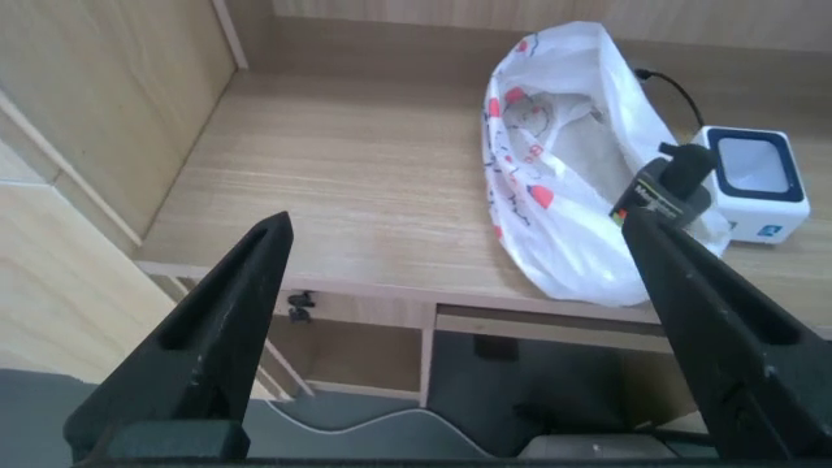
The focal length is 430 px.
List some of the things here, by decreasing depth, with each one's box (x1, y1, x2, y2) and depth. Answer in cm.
- white plastic bag: [482, 22, 729, 306], 55.2 cm
- white electronic device: [692, 126, 810, 244], 43.7 cm
- black bottle: [610, 143, 718, 228], 37.4 cm

